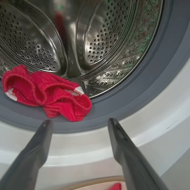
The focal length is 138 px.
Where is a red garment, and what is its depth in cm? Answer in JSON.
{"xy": [46, 94], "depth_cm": 21.3}
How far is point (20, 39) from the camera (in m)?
0.389
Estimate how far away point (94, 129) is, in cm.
23.9
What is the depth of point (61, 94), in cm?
22.2
